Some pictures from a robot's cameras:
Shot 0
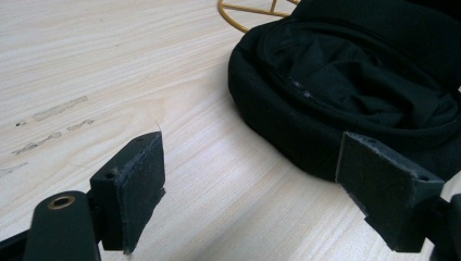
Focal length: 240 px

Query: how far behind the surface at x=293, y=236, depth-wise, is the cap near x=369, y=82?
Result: The cap near x=369, y=82 is farther from the camera than the surface at x=293, y=236 by 3.5 cm.
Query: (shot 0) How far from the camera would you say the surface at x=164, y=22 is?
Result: The range from the camera to the surface at x=164, y=22 is 29.2 cm.
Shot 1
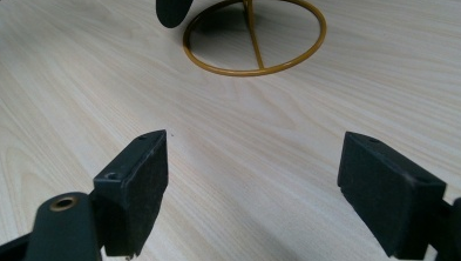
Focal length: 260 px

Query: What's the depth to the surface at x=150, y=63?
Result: In this image, the depth of the surface at x=150, y=63 is roughly 27.8 cm.
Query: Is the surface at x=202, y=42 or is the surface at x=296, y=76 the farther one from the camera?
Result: Comparing the surface at x=202, y=42 with the surface at x=296, y=76, the object at greater depth is the surface at x=202, y=42.
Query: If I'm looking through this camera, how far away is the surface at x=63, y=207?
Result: Seen from the camera, the surface at x=63, y=207 lies at a depth of 6.0 cm.
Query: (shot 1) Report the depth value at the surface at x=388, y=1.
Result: The range from the camera to the surface at x=388, y=1 is 28.8 cm.
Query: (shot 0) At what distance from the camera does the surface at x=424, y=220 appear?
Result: The camera is separated from the surface at x=424, y=220 by 6.7 cm.
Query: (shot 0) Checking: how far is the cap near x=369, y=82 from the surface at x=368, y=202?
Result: The Euclidean distance from the cap near x=369, y=82 to the surface at x=368, y=202 measures 14.3 cm.
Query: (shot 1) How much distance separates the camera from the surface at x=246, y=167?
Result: Looking through the camera, the surface at x=246, y=167 is about 18.3 cm away.
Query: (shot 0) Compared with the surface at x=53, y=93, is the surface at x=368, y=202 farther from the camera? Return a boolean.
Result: false
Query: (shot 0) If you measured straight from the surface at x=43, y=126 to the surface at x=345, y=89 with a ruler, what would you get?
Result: The distance of the surface at x=43, y=126 from the surface at x=345, y=89 is about 23.5 cm.
